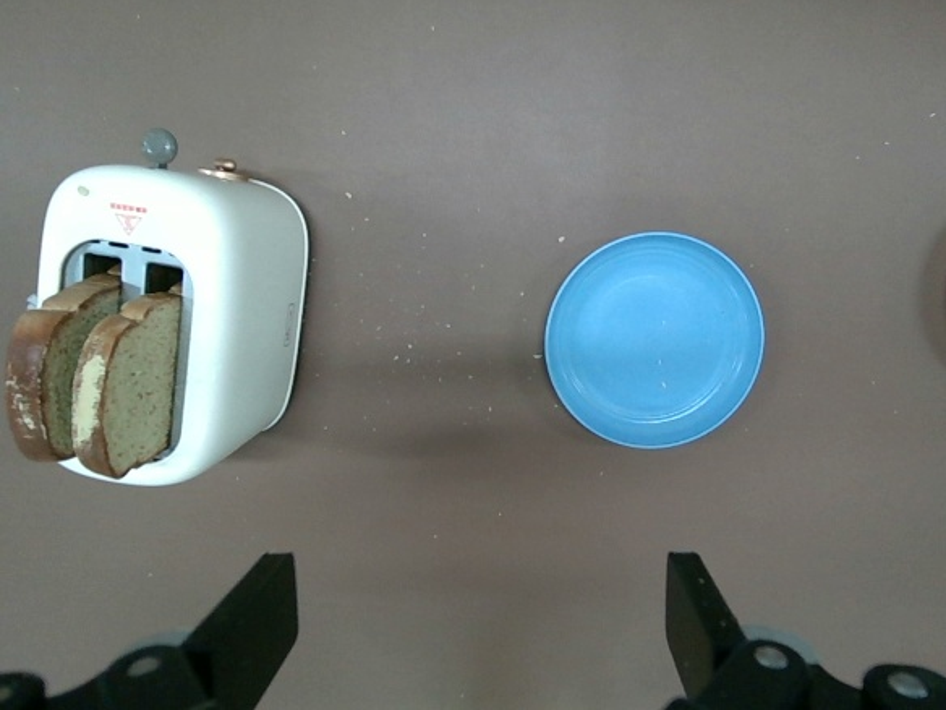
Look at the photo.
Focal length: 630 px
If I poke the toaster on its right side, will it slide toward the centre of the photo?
No.
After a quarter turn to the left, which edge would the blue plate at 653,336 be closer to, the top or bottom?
Top.
